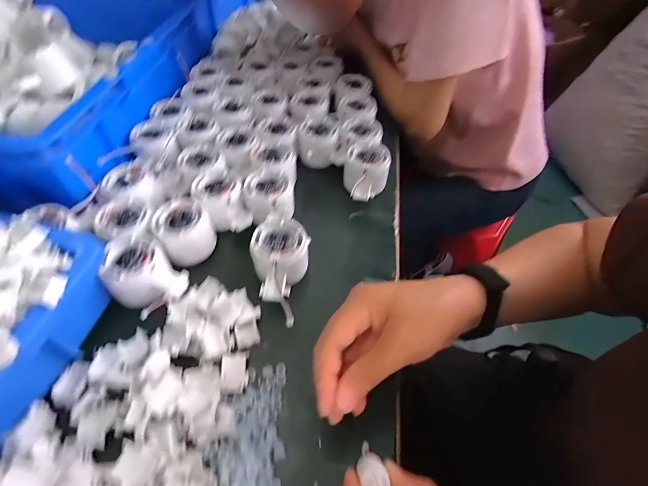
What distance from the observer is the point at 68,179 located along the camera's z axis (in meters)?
0.36

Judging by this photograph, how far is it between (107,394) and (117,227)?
0.16 meters

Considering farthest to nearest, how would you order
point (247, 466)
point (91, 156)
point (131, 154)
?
1. point (131, 154)
2. point (91, 156)
3. point (247, 466)

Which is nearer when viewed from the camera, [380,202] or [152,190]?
[152,190]

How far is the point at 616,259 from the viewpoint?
296 millimetres

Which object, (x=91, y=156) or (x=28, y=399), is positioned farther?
(x=91, y=156)

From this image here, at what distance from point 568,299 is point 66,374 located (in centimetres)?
46.9

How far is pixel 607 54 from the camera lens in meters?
1.46

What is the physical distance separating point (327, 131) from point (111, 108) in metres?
0.28

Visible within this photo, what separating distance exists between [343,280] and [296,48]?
19.29 inches

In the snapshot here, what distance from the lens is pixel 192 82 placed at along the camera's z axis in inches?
21.68

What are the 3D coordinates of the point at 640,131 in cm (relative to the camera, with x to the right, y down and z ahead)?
(129.7, -45.6, 138.9)

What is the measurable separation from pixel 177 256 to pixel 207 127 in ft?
0.70

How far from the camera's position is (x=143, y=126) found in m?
0.47

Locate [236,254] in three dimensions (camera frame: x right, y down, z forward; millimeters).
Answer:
(-106, 14, 409)

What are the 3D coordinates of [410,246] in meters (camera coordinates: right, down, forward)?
(0.230, 0.010, 0.903)

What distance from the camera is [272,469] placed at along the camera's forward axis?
26.1cm

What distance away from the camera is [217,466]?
262 millimetres

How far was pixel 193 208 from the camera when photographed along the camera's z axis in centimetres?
37.5

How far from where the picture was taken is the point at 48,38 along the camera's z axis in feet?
1.54

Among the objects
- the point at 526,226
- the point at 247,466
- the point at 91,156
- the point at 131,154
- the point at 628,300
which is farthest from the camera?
the point at 526,226

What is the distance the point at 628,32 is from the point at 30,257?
2.10 metres

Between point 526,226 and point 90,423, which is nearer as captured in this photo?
point 90,423
